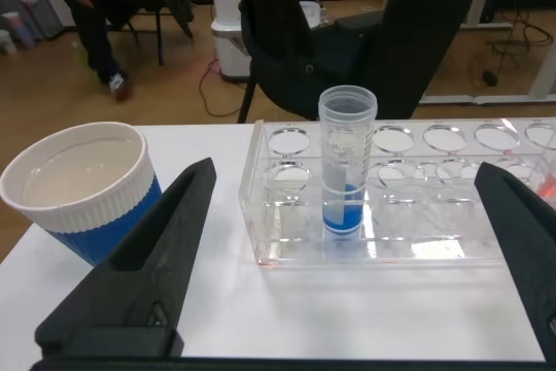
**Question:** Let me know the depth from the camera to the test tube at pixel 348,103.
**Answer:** Around 0.174 metres.

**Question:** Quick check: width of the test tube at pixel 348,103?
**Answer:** Around 0.026 metres.

